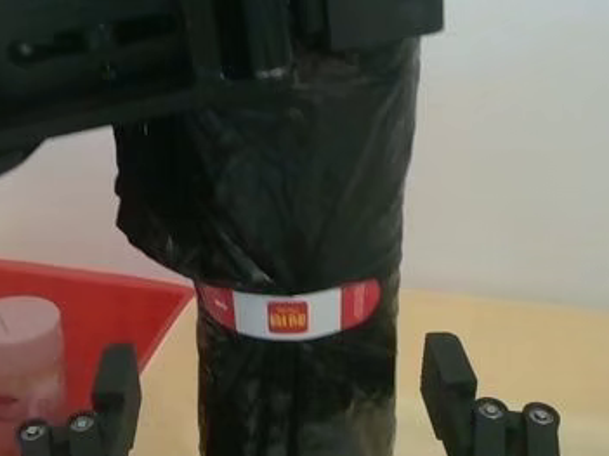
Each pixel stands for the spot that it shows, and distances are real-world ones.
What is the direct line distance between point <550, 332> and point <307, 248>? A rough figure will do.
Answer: About 35 centimeters
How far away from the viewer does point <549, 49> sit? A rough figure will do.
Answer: About 43 centimeters
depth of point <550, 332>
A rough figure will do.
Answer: About 44 centimeters
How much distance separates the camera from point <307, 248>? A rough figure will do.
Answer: About 13 centimeters
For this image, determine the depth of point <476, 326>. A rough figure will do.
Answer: About 44 centimeters
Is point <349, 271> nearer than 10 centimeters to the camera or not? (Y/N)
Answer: N
